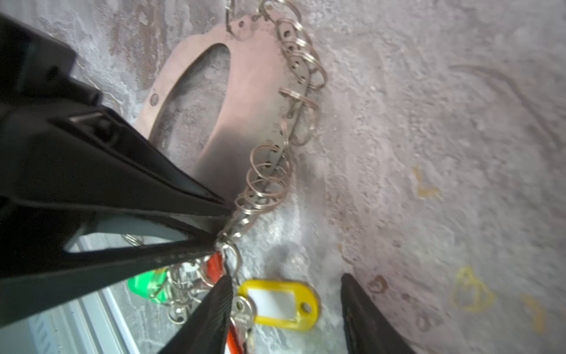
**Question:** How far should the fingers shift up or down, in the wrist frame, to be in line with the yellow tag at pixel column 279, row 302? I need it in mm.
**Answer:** down 22

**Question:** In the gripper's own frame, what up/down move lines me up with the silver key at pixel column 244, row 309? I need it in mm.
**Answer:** down 34

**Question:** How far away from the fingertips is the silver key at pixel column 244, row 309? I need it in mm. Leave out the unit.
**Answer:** 42

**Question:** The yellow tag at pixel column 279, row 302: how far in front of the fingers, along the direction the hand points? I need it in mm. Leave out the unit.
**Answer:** 6

